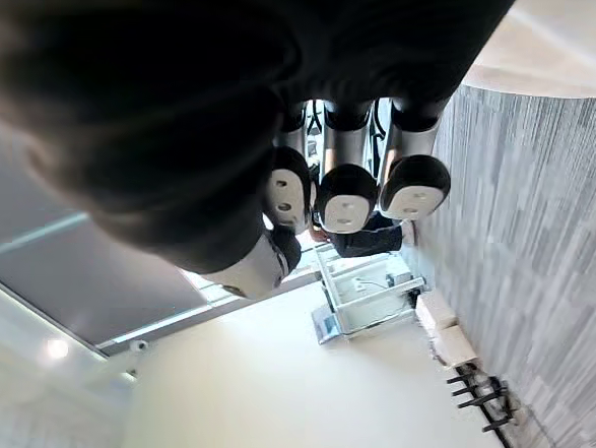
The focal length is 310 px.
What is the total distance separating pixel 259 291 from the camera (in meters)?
0.109

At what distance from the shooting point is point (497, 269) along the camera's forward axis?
1469mm

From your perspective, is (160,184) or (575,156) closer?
(160,184)

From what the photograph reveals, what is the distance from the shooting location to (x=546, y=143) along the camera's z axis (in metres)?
0.990

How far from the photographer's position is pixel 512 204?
1231 millimetres

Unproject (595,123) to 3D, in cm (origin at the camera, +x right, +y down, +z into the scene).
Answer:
(79.5, -26.9, 82.4)

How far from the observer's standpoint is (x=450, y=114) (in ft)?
4.731

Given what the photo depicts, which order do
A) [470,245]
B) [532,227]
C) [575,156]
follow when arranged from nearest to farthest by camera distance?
[575,156], [532,227], [470,245]

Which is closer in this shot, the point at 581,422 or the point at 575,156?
the point at 575,156

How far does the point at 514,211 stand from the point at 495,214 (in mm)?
116

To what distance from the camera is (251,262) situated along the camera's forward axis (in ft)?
0.312

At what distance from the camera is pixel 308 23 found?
0.062 meters

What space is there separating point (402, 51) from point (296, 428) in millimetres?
2834

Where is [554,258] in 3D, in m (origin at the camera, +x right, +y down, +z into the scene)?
(0.926, 0.125, 1.101)

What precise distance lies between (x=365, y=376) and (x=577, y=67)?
8.865 feet

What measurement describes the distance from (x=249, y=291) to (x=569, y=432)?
1.987 metres

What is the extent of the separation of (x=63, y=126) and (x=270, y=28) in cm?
4.0

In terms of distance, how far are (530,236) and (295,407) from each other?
215.9cm

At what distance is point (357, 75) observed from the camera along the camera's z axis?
0.078 metres

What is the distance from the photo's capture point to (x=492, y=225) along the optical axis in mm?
1393

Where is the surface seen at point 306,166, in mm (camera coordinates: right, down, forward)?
(3, -20, 108)

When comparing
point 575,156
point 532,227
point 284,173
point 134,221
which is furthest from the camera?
point 532,227
